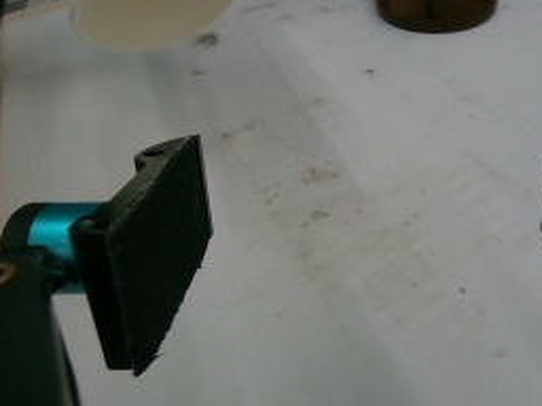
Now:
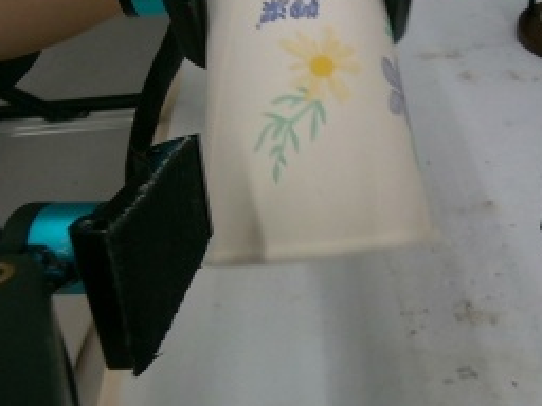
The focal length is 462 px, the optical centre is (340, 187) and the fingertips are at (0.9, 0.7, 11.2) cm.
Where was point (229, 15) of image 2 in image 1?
out of view
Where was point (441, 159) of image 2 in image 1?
[274, 79]
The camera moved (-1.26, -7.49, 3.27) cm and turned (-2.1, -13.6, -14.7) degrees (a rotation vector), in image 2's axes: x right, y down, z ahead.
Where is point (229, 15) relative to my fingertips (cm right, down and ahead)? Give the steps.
Same point in image 1: out of view, so can't triangulate
Depth by eye: about 13.9 cm
Right of the camera = (x - centre x) * depth / focal length = (229 - 340) * 13.9 / 462 = -3.3 cm
Down from the camera = (y - centre y) * depth / focal length = (15 - 187) * 13.9 / 462 = -5.2 cm
From the fingertips = (right, down, depth) - fingertips = (-3.3, -5.2, 13.9) - (0.9, 0.7, 11.2) = (-4.2, -5.9, 2.7) cm
Between the fingers? no
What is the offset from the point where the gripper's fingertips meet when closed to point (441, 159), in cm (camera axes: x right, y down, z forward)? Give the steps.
Same point in image 1: (274, 79)
Lens distortion: small
With the camera's turn undone = (274, 79) rotated by (2.1, 13.6, 14.7) degrees = (415, 62)
Disparity in y = 62 - 159 = -97 px
Pixels from centre = 62 - 187 = -125 px
Depth = (focal length * move down - pixels from centre * move ahead) / disparity = (462 * (-7.49) - (-125) * 3.27) / (-97) = (-3460.38 - (-408.75)) / (-97) = -3051.63 / (-97) = 31.5 cm
Right of the camera = (x - centre x) * depth / focal length = (441 - 340) * 31.5 / 462 = 6.9 cm
Down from the camera = (y - centre y) * depth / focal length = (159 - 187) * 31.5 / 462 = -1.9 cm
From the fingertips = (right, down, depth) - fingertips = (6.9, -1.9, 31.5) - (0.9, 0.7, 11.2) = (6.0, -2.6, 20.3) cm
Between the fingers? no
